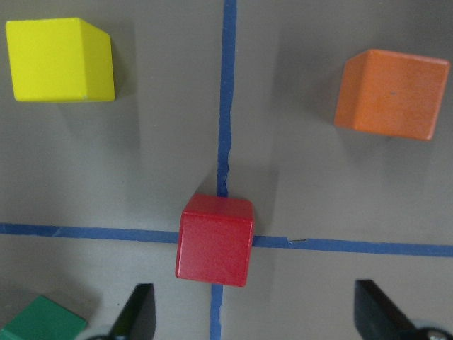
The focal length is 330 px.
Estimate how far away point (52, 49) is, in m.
0.201
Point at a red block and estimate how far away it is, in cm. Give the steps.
Location: (216, 230)
Endpoints: (210, 282), (220, 197)
Apparent span = √((220 − 210)² + (282 − 197)²) = 86 px
Real span ≈ 6.2 cm
Depth = focal length × real span / apparent span = 330 × 6.2 / 86 = 23.8 cm
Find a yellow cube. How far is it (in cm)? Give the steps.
Location: (60, 57)
Endpoints: (58, 18), (62, 101)
Apparent span = √((62 − 58)² + (101 − 18)²) = 83 px
Real span ≈ 4.9 cm
Depth = focal length × real span / apparent span = 330 × 4.9 / 83 = 19.5 cm
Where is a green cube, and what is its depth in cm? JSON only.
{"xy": [44, 320], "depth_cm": 26.8}
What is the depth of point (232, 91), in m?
0.248
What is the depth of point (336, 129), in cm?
24.9
